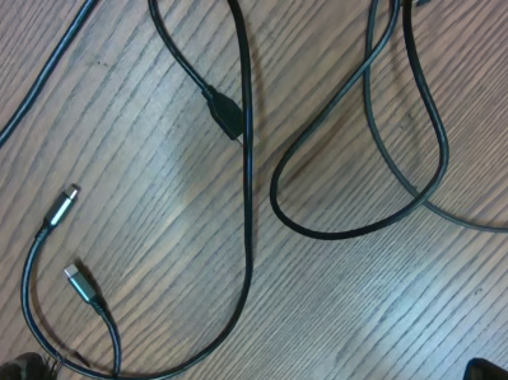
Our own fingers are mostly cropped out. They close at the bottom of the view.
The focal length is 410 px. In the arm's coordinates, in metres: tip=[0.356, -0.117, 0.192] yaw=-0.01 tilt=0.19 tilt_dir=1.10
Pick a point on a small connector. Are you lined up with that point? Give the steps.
Small connector: pixel (64, 202)
Spot straight below the gripper: (240, 203)
Offset right in the image ≈ -0.117 m
Offset up in the image ≈ 0.003 m
Image right, in the arm's axes = (cos(yaw), sin(yaw)) = (cos(-0.01), sin(-0.01)) = (1.000, -0.010)
Image up, in the arm's axes = (-sin(yaw), cos(yaw)) = (0.010, 1.000)
Move = offset right × image right + offset up × image up = -0.117 × (1.000, -0.010) + 0.003 × (0.010, 1.000) = (-0.117, 0.004) m
Target = tip + move = (0.356, -0.117) + (-0.117, 0.004) = (0.239, -0.113) m
Distance to move = √((-0.117)² + 0.004²) = 0.117 m
Lined up (within 0.02 m)? 0.117 ≥ 0.02, so no
